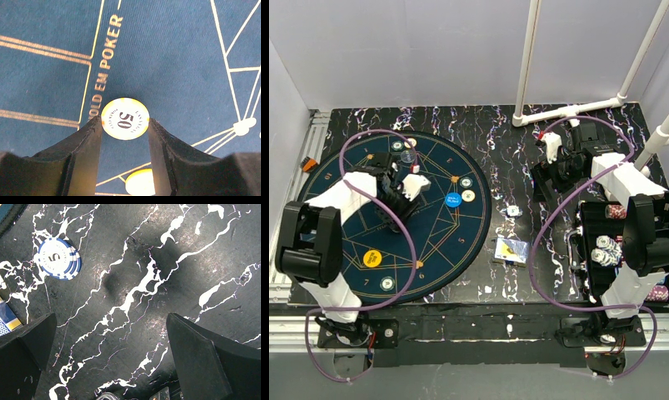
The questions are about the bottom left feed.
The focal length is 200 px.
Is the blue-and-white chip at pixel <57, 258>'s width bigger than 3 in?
No.
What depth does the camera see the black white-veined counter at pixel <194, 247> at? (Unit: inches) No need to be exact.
7 in.
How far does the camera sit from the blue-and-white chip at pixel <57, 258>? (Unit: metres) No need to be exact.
0.21 m.
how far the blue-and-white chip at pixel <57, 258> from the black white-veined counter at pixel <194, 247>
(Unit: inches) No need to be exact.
5 in.
